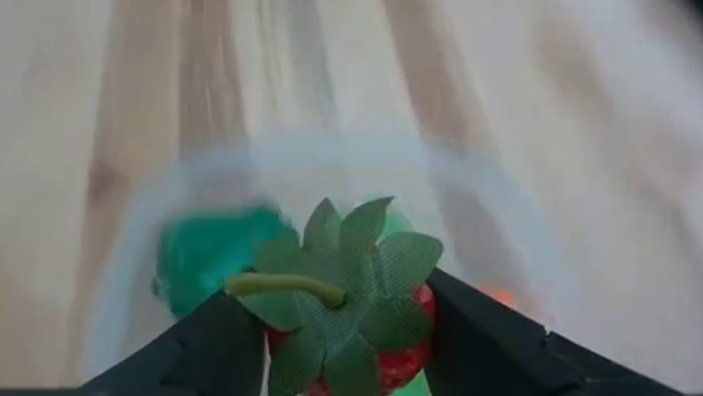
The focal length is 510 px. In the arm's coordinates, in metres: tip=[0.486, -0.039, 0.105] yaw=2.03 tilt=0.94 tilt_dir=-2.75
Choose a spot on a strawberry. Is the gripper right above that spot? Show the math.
Strawberry: at (348, 324)
Spot straight below the gripper: (343, 286)
Offset right in the picture ≈ -0.003 m
Offset up in the picture ≈ -0.015 m
Picture right, in the arm's axes = (cos(yaw), sin(yaw)) = (cos(2.03), sin(2.03)) = (-0.443, 0.896)
Picture up, in the arm's axes = (-sin(yaw), cos(yaw)) = (-0.896, -0.443)
Move = offset right × picture right + offset up × picture up = -0.003 × (-0.443, 0.896) + (-0.015) × (-0.896, -0.443) = (0.015, 0.004) m
Target = tip + move = (0.486, -0.039) + (0.015, 0.004) = (0.501, -0.035) m
Distance to move = √(0.015² + 0.004²) = 0.016 m
Lined up (within 0.02 m)? 0.016 < 0.02, so yes
